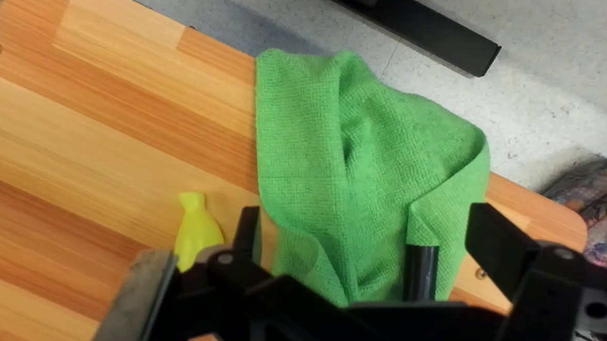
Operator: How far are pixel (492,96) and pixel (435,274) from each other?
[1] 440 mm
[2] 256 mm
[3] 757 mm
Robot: 3
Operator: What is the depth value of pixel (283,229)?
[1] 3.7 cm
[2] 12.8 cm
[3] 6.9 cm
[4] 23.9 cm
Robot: 4
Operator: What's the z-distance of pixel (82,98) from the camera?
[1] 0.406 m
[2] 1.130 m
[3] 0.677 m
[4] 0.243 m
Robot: 4
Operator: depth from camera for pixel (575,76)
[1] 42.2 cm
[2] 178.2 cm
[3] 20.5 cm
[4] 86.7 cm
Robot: 4
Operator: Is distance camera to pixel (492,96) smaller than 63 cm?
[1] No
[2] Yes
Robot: 1
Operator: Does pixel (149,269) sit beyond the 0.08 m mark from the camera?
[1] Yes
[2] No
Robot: 1
